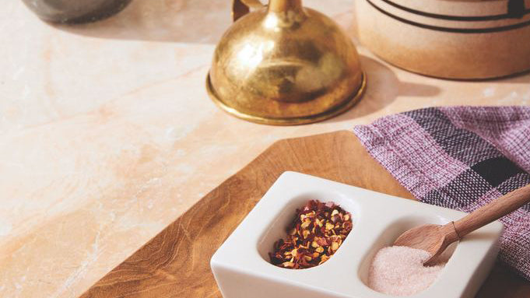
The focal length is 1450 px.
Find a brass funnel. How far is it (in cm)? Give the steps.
Pixel: (283, 59)
Edge pixels: (233, 20), (349, 107)
Apparent size = sqrt((349 - 233)^2 + (107 - 20)^2) = 145 px
Actual size: about 8.4 cm
Distance = focal length * actual size / apparent size = 1450 * 8.4 / 145 = 84.0 cm
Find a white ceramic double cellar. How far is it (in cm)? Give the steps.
Pixel: (350, 267)
Edge pixels: (222, 246), (479, 285)
Apparent size = sqrt((479 - 222)^2 + (285 - 246)^2) = 260 px
Actual size: about 12.2 cm
Distance = focal length * actual size / apparent size = 1450 * 12.2 / 260 = 68.0 cm
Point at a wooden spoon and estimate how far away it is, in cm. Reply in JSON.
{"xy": [469, 222], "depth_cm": 68.7}
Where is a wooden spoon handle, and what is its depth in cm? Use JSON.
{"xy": [500, 207], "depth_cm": 69.0}
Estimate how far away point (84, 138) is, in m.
0.836
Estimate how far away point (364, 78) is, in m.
0.889
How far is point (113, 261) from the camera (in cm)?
74.0
